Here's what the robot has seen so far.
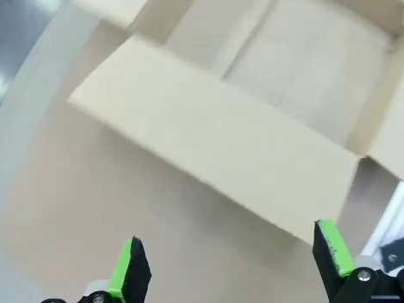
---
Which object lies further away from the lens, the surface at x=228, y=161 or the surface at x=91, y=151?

the surface at x=91, y=151

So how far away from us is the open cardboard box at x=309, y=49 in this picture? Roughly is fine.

approximately 462 mm

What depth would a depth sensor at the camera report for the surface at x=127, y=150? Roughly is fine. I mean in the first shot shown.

approximately 496 mm

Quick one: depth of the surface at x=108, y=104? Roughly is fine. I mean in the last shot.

approximately 342 mm

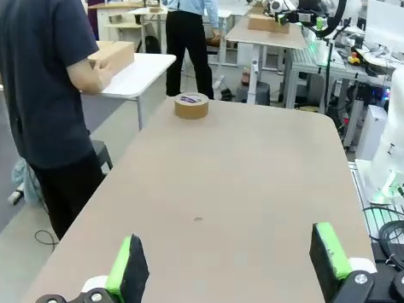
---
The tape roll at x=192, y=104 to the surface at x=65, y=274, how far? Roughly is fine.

approximately 637 mm

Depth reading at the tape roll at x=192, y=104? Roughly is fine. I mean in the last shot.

approximately 956 mm

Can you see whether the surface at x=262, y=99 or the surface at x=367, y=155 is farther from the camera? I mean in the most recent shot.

the surface at x=262, y=99

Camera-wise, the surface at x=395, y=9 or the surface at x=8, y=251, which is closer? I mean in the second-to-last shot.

the surface at x=395, y=9

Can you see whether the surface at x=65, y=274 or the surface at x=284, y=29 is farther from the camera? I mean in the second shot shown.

the surface at x=284, y=29

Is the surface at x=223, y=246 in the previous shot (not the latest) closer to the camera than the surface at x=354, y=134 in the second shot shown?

yes

